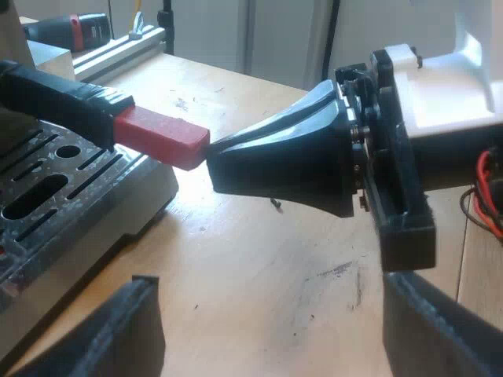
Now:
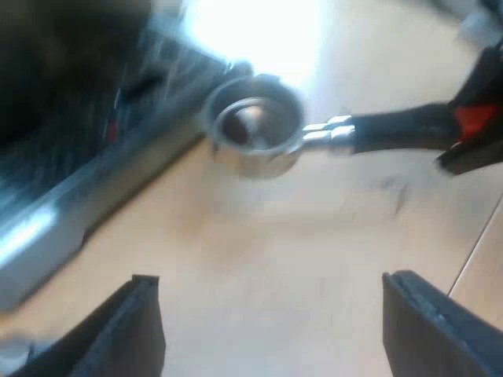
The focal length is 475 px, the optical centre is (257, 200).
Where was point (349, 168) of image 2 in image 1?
[294, 258]
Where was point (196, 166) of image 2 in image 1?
[111, 284]
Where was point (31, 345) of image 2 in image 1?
out of view
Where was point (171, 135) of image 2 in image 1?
[75, 248]
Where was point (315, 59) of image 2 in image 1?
hidden
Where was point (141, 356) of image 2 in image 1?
on the gripper
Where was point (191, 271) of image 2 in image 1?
out of view
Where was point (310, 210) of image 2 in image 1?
[259, 314]
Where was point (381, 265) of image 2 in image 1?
[358, 367]
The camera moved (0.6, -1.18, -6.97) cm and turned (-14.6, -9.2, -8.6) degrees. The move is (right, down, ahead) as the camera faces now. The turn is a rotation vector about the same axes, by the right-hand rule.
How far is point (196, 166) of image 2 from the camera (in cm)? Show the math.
Match in image 1: (111, 284)
Lens distortion: small
Without the rotation = (111, 284) rotated by (14.6, 9.2, 8.6) degrees = (191, 145)
Shift in y = 145 - 166 = -21 px
Pixels from centre = 145 - 200 = -55 px
Depth = (focal length * move down - pixels from centre * move ahead) / shift = (475 * (-1.18) - (-55) * (-6.97)) / (-21) = (-560.5 - 383.35) / (-21) = -943.85 / (-21) = 44.9 cm
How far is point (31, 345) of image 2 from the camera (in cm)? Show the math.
Match in image 1: out of view, so can't triangulate
Depth: about 31.7 cm
